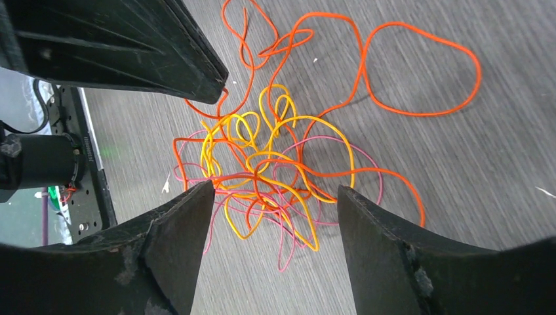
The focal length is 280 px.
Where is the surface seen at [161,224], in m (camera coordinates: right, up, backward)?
(-0.037, -0.021, -0.089)

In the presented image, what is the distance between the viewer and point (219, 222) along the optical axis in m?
0.250

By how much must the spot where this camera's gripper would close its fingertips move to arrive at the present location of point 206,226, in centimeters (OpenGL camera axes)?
(-3.2, -1.6, 1.2)

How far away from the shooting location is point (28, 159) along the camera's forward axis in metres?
0.300

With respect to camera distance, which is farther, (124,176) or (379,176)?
(124,176)

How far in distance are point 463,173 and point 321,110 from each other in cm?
9.5

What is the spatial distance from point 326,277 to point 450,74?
0.153m

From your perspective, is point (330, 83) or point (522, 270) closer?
point (522, 270)

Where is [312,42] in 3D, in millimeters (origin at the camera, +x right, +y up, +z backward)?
(23, 83, -202)

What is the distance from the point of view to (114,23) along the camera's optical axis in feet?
0.367

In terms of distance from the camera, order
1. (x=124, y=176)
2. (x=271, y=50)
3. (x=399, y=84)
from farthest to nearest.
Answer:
(x=124, y=176) → (x=271, y=50) → (x=399, y=84)

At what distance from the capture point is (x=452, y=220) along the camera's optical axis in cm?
16.2

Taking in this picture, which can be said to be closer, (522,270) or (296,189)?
(522,270)

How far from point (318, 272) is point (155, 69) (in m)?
0.167

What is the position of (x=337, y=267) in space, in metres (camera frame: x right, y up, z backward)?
(0.040, -0.076, -0.197)

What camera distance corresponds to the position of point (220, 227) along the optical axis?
24.9cm

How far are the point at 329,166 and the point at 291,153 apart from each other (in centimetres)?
3.1

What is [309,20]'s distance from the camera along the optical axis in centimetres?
20.2

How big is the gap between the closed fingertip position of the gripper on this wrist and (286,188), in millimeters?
51

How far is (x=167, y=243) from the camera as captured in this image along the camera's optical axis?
0.294 feet

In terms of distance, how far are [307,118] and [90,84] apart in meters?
0.132

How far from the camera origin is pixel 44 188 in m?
0.405

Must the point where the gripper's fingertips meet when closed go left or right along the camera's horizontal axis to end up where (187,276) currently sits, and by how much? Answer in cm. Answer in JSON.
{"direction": "left", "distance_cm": 3.3}

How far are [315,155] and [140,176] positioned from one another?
0.204 metres

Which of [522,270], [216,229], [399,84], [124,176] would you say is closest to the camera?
[522,270]

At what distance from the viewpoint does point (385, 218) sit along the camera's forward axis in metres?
0.097

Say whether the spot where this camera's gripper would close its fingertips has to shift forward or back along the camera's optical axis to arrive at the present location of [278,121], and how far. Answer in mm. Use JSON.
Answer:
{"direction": "forward", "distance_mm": 65}
